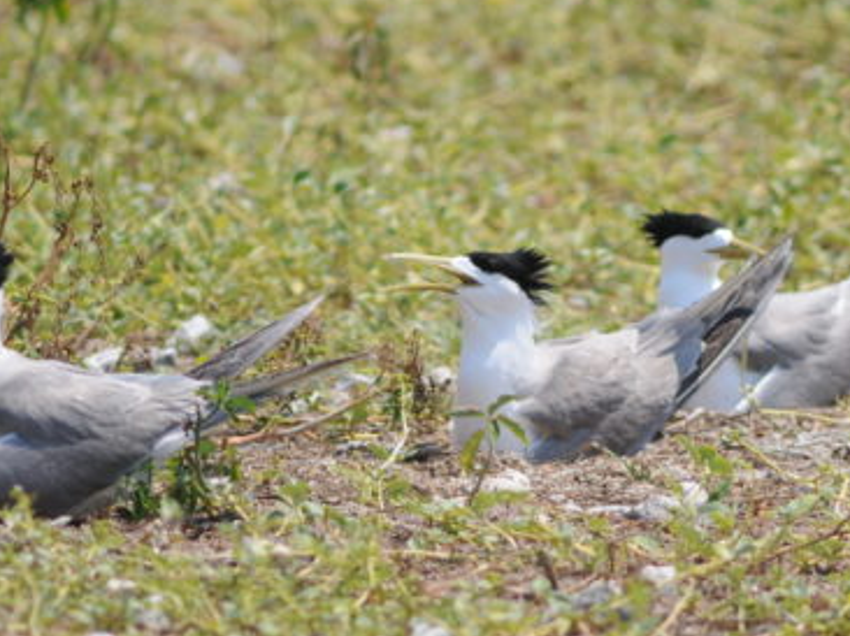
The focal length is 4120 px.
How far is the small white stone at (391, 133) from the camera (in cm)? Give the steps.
Opposite edges: (374, 136), (413, 133)
Actual size ≈ 14.2 cm
Apparent size = √((413 - 374)² + (136 - 133)²) = 39 px
Distance = focal length · actual size / apparent size = 4120 · 14.2 / 39 = 1500.1 cm
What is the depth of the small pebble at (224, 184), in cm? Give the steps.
Opposite edges: (205, 187), (240, 179)
Actual size ≈ 12.2 cm
Apparent size = √((240 - 205)² + (187 - 179)²) = 36 px
Distance = focal length · actual size / apparent size = 4120 · 12.2 / 36 = 1396.2 cm
